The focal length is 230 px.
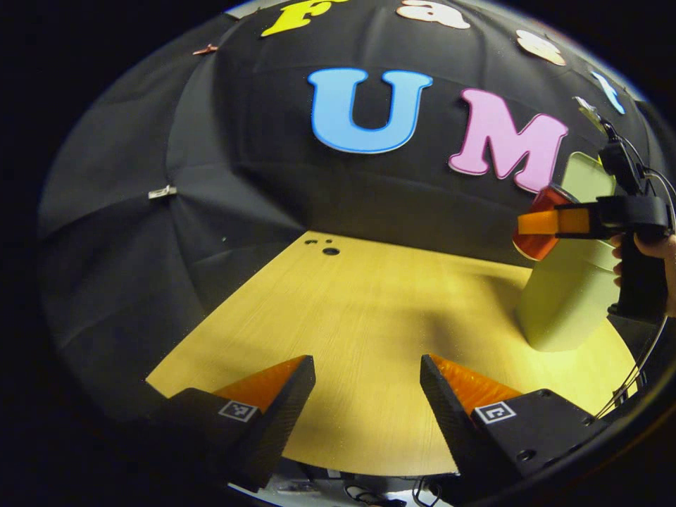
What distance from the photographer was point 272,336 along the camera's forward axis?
0.367m

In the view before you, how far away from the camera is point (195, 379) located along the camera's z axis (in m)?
0.248

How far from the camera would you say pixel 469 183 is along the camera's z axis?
528 mm

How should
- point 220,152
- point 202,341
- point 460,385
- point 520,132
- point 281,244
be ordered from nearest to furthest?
point 460,385, point 202,341, point 520,132, point 220,152, point 281,244

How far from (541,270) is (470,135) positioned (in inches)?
16.87

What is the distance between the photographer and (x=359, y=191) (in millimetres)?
654

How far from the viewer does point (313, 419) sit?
22.1 cm

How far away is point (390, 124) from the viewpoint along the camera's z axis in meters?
0.501

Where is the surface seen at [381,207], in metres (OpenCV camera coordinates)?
(0.130, -0.161, 0.667)

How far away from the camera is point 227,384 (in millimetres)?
256

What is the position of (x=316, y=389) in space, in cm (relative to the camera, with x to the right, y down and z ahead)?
(-3.8, 22.2, 27.3)

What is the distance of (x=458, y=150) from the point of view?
0.488 m

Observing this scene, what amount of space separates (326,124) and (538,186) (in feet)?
2.146

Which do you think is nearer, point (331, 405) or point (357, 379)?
point (331, 405)

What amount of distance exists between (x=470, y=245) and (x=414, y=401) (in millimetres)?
581

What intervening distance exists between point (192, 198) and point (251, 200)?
0.216m

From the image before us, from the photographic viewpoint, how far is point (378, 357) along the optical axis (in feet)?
1.105

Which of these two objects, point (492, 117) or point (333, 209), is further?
point (333, 209)

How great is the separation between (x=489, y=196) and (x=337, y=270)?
0.503 meters

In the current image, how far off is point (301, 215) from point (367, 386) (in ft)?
2.096

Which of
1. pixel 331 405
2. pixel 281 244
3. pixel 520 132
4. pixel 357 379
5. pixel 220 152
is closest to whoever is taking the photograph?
pixel 331 405

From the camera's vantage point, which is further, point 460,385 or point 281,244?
point 281,244

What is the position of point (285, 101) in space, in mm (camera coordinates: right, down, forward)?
(-177, -520, 526)
